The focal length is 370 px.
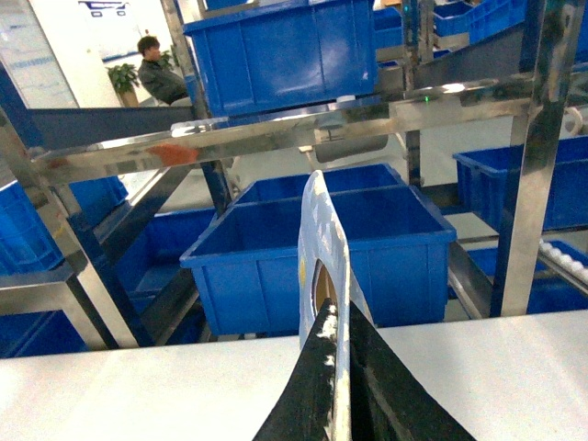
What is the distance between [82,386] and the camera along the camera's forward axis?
1.947ft

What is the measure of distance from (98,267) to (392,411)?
24.67 inches

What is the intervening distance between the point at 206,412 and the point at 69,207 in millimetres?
358

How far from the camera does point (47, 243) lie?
2.173 feet

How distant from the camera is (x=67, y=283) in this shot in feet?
1.970

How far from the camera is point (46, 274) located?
63.0 centimetres

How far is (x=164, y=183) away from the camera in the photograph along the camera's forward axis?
936mm

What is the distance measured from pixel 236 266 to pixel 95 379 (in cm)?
29.4

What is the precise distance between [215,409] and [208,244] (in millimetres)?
330

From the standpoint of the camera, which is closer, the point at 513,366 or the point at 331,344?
the point at 331,344

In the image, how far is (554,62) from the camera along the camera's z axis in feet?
1.255

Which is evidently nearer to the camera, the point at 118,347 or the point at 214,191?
the point at 118,347

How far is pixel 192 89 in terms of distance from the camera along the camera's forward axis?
1039 mm

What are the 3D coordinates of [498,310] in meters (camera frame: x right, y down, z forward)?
(0.299, 0.127, 0.570)

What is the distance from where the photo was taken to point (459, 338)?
54.4 cm

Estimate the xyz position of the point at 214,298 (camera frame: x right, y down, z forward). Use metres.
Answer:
(-0.163, 0.127, 0.667)

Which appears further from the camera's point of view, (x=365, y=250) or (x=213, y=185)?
(x=213, y=185)
